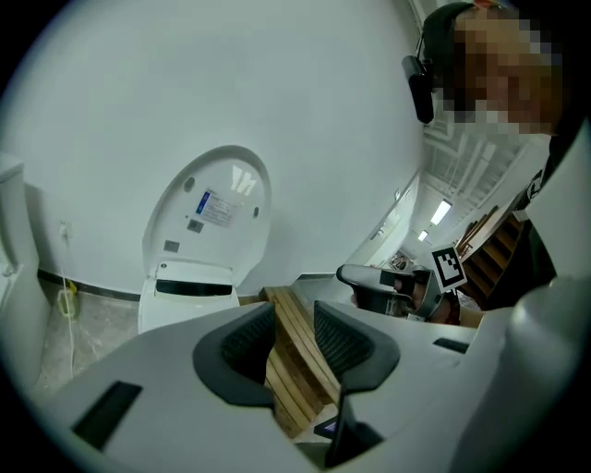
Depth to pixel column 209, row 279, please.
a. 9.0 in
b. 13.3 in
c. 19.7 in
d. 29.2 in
c
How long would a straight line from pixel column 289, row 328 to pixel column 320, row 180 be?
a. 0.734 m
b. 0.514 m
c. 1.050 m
c
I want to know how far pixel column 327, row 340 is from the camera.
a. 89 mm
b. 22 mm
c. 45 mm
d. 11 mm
a
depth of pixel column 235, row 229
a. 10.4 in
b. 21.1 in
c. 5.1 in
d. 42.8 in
b
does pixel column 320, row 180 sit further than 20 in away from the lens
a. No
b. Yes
b
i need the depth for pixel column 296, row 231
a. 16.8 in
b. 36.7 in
b
